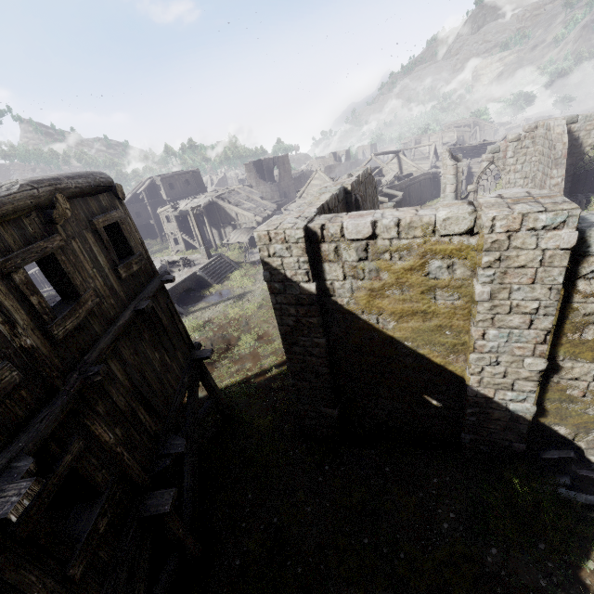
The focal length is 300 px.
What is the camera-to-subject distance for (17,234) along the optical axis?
462 centimetres

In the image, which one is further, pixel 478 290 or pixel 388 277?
pixel 388 277

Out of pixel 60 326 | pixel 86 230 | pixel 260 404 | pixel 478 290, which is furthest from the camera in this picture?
pixel 260 404

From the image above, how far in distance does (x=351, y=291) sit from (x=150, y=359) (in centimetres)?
520

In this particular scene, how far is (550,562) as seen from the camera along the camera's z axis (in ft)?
18.6

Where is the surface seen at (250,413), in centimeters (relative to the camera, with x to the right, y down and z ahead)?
(-195, 486, 1238)

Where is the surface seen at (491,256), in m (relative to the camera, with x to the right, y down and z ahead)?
(3.53, -0.73, 5.39)

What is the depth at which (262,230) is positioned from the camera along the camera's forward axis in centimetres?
696

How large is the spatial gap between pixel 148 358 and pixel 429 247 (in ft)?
22.6

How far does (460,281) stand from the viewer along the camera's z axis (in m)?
6.09

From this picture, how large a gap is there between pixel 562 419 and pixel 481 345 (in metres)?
2.88

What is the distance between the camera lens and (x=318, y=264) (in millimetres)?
7133

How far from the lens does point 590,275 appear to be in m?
5.29

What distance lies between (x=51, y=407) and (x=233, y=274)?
2257cm

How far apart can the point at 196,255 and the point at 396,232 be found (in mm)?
26145

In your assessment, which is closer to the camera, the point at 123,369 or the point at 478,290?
the point at 478,290

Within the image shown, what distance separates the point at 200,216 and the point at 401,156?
26.9 m

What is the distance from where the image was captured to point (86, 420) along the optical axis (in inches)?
198

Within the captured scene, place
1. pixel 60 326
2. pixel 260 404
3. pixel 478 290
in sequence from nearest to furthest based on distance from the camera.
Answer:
pixel 60 326 < pixel 478 290 < pixel 260 404

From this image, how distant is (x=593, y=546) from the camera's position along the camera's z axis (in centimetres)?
567

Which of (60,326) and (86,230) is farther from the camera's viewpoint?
(86,230)

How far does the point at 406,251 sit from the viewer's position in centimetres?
618

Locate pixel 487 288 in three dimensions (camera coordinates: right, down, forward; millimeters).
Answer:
(3630, -168, 5652)
